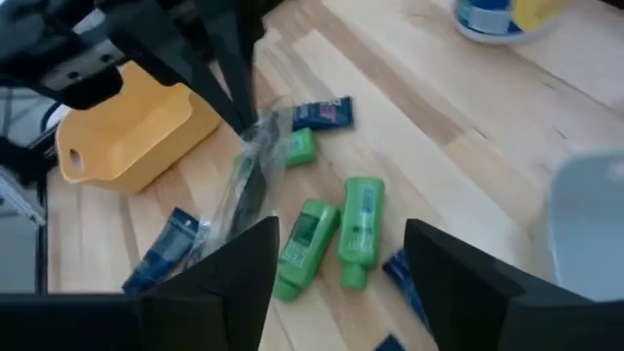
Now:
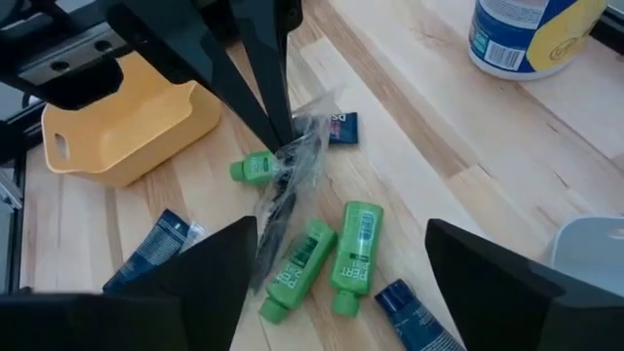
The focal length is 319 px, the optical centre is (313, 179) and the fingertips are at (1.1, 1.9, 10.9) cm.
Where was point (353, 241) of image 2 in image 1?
[356, 215]
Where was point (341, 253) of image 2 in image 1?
[345, 228]
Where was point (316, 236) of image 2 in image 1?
[318, 214]
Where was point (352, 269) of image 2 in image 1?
[357, 242]
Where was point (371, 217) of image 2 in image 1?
[372, 191]
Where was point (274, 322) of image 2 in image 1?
[286, 302]
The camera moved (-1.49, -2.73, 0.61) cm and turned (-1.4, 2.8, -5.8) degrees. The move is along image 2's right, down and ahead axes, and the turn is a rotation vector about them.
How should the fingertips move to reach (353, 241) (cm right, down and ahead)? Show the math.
Same point in image 1: (356, 215)
Lens distortion: small
Corrected for the turn = (356, 215) rotated by (1.4, -2.8, 5.8) degrees = (337, 210)
Parallax in y = 210 − 241 = -31 px
Pixels from centre = 210 − 179 = 31 px
Depth = (focal length × move down − pixels from centre × move ahead) / parallax = (319 × (-2.73) − 31 × 0.61) / (-31) = (-870.87 − 18.91) / (-31) = -889.78 / (-31) = 28.7 cm
Right of the camera = (x − centre x) × depth / focal length = (353 − 313) × 28.7 / 319 = 3.6 cm
Down from the camera = (y − centre y) × depth / focal length = (241 − 179) × 28.7 / 319 = 5.6 cm
Offset = (right, down, depth) − fingertips = (3.6, 5.6, 28.7) − (1.1, 1.9, 10.9) = (2.5, 3.7, 17.8) cm
Between the fingers? no
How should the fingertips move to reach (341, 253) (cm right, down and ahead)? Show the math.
Same point in image 1: (345, 228)
Lens distortion: small
Corrected for the turn = (345, 228) rotated by (1.4, -2.8, 5.8) degrees = (325, 222)
Parallax in y = 222 − 253 = -31 px
Pixels from centre = 222 − 179 = 43 px
Depth = (focal length × move down − pixels from centre × move ahead) / parallax = (319 × (-2.73) − 43 × 0.61) / (-31) = (-870.87 − 26.23) / (-31) = -897.1 / (-31) = 28.9 cm
Right of the camera = (x − centre x) × depth / focal length = (341 − 313) × 28.9 / 319 = 2.5 cm
Down from the camera = (y − centre y) × depth / focal length = (253 − 179) × 28.9 / 319 = 6.7 cm
Offset = (right, down, depth) − fingertips = (2.5, 6.7, 28.9) − (1.1, 1.9, 10.9) = (1.4, 4.8, 18.0) cm
Between the fingers? no
